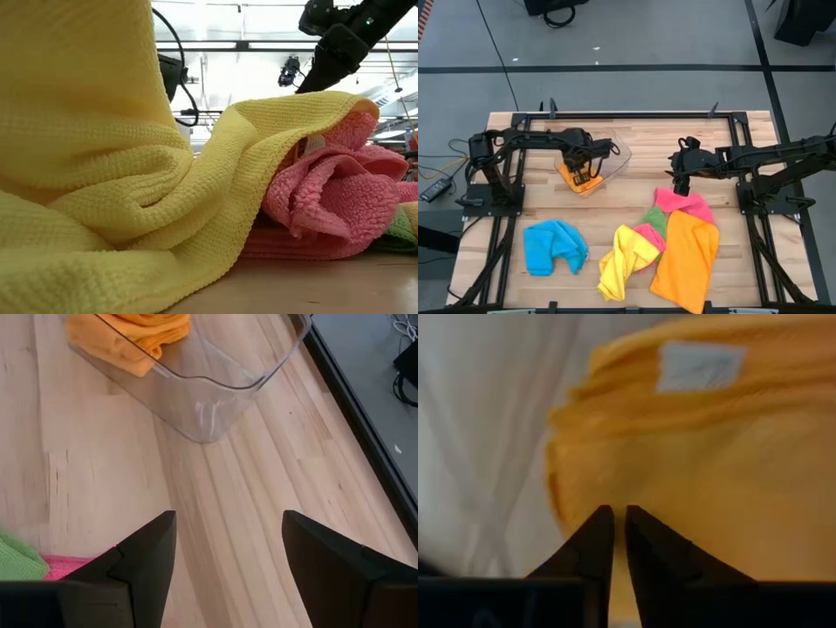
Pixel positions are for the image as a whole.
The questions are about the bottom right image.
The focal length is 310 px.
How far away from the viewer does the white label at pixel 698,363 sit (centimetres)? 12.1 centimetres
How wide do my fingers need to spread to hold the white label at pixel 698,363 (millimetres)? 18 millimetres
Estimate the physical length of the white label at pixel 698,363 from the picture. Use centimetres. 3.1 centimetres
